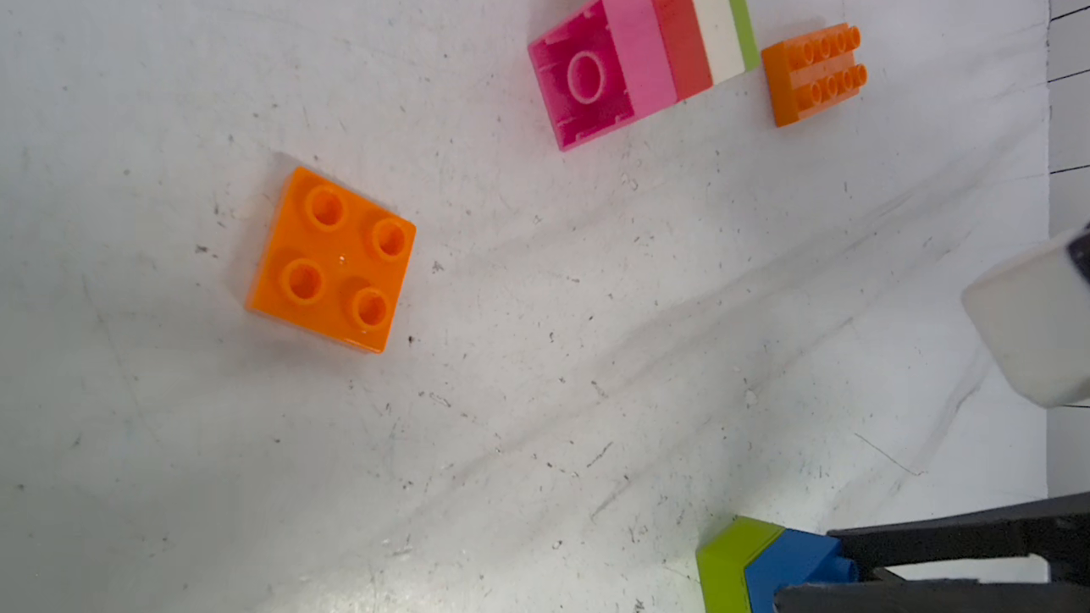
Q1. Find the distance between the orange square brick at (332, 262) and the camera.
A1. Around 13 cm.

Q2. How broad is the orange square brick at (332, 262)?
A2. Around 3 cm.

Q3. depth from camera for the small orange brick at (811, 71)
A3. Around 25 cm.

